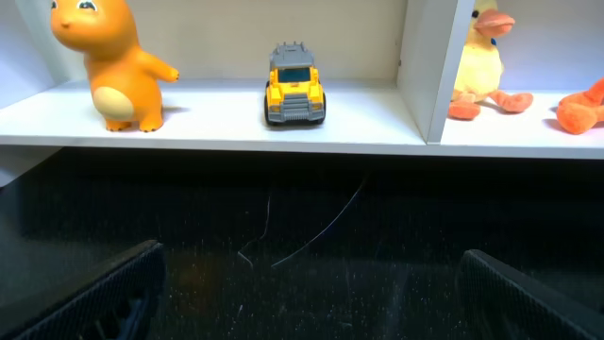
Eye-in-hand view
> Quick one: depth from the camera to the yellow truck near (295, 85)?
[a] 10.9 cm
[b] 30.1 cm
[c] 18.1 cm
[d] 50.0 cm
[b] 30.1 cm
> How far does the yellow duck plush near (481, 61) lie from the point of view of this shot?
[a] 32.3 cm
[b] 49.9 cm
[a] 32.3 cm
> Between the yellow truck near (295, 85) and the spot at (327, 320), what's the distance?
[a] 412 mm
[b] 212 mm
[b] 212 mm
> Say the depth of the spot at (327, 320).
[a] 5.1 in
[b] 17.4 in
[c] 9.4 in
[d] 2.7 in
[c] 9.4 in
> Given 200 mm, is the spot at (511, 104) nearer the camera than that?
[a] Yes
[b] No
[b] No
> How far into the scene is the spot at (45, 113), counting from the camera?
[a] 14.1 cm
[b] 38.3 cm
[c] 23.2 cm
[b] 38.3 cm
